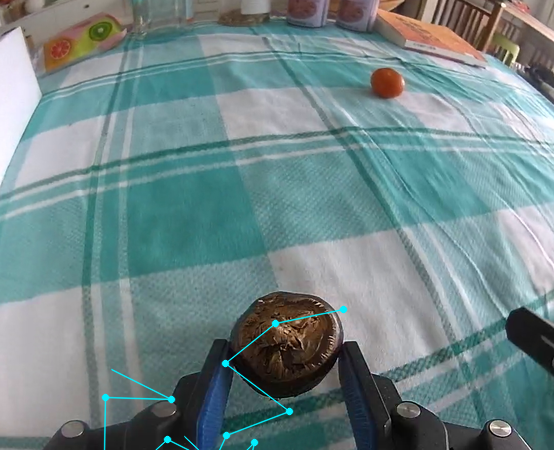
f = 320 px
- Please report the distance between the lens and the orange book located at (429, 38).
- 0.436 metres
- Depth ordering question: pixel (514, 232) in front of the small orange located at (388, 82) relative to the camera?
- Yes
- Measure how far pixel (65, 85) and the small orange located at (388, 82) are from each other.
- 0.360 metres
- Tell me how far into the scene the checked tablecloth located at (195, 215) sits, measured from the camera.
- 0.179 metres
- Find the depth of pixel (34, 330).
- 0.125 metres
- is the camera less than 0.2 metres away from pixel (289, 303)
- Yes
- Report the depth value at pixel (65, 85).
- 0.291 metres
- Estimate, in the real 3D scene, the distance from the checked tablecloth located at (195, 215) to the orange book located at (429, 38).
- 0.515 metres
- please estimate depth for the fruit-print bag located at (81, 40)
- 0.321 metres
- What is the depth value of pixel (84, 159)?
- 0.206 metres
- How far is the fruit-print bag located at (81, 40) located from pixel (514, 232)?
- 0.534 metres
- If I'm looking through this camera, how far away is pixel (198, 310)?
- 0.144 metres
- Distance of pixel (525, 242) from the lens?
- 0.192 metres
